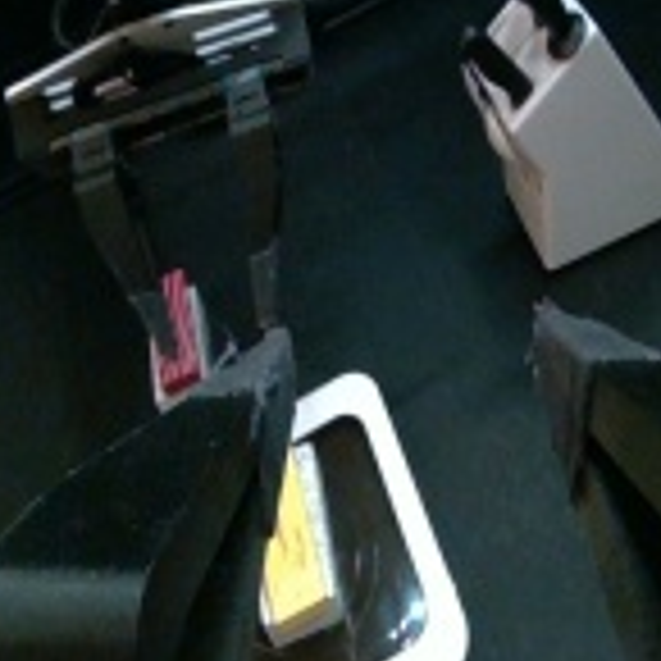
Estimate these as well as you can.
**Estimate the distance from the camera to point (x=499, y=93). Answer in cm. Leave out the unit.**
44.4

**Work out how far point (x=234, y=294) is from the camera's viewpoint. Answer in cm. Leave out the unit.**
53.0

**Depth estimate for point (x=385, y=562), please. Answer in cm. Leave out the unit.**
38.7

**So how far away from us is point (x=376, y=107) in this picture, in cm? Leave out the unit.**
62.8

